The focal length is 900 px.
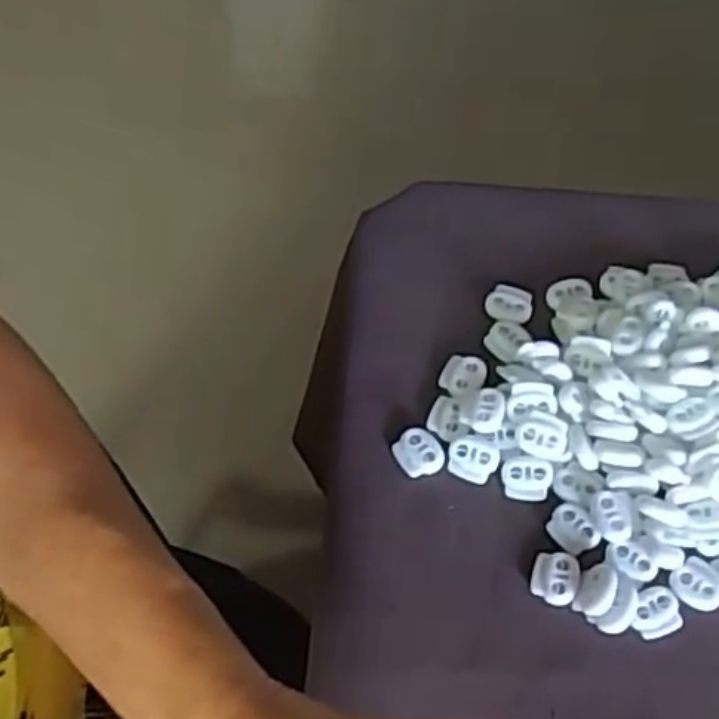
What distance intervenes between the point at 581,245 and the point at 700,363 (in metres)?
0.091

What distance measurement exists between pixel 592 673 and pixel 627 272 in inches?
7.78

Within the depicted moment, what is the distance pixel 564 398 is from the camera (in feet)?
1.288

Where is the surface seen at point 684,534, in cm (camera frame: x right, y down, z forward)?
(13.5, 7.2, 36.0)

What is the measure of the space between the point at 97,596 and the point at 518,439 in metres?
0.193

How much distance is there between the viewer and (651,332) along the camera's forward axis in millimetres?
399

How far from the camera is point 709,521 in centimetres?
36.3

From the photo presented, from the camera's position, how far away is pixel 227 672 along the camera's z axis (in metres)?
0.251

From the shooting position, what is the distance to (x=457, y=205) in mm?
467

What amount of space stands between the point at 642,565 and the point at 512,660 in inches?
2.65

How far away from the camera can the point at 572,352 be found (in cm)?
40.1

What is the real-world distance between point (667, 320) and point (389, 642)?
189 mm

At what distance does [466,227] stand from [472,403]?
0.107 metres

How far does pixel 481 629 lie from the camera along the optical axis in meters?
0.360

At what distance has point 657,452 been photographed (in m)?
0.374

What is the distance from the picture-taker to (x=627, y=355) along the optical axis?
396mm

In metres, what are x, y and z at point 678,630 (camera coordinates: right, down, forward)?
(0.129, 0.109, 0.347)

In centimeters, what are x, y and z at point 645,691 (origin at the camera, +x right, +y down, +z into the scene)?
(11.3, 13.0, 33.5)
